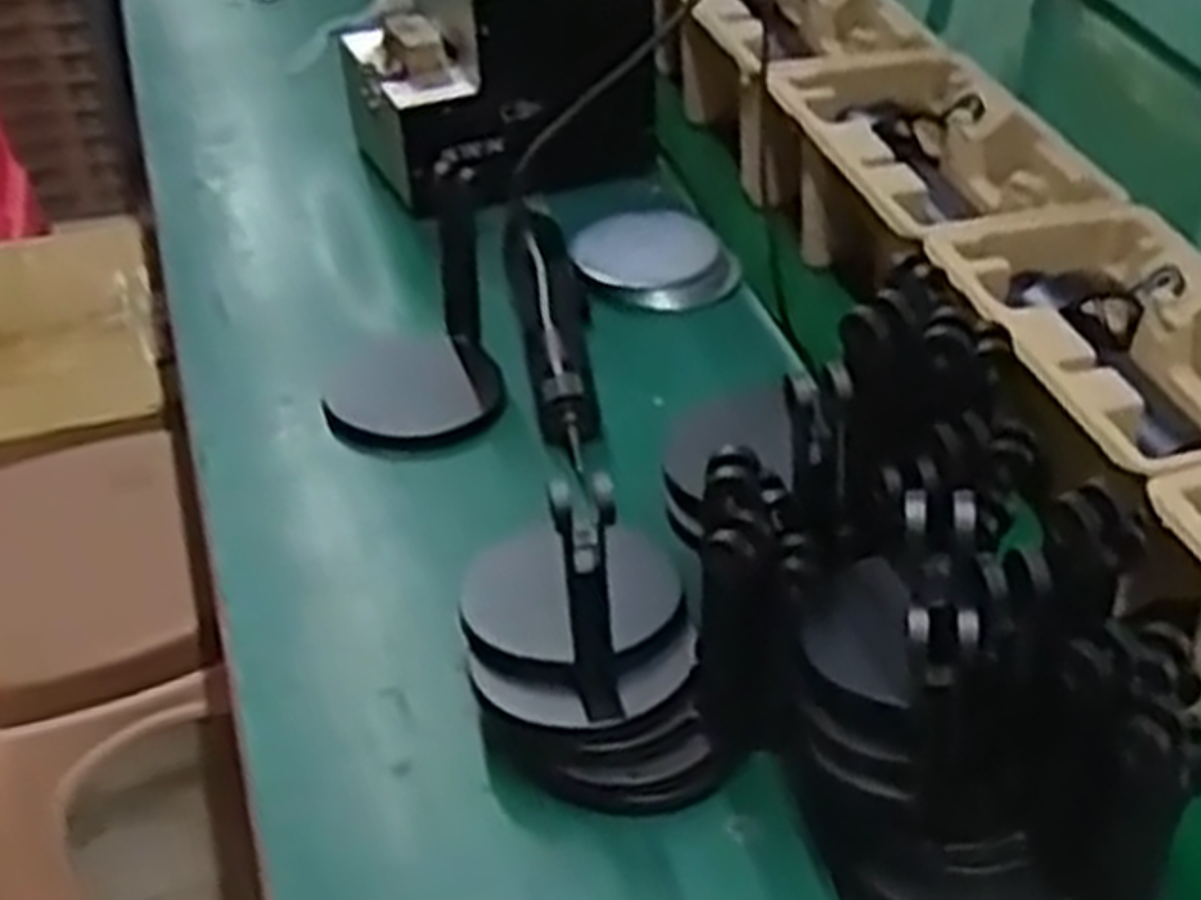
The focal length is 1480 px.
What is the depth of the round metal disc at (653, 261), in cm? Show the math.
Endpoints: (578, 270), (732, 255)
Actual span ≈ 10.1 cm
Span in pixels = sqrt((732 - 578)^2 + (270 - 255)^2) = 155 px
Depth = focal length * actual span / span in pixels = 1480 * 10.1 / 155 = 96.4 cm
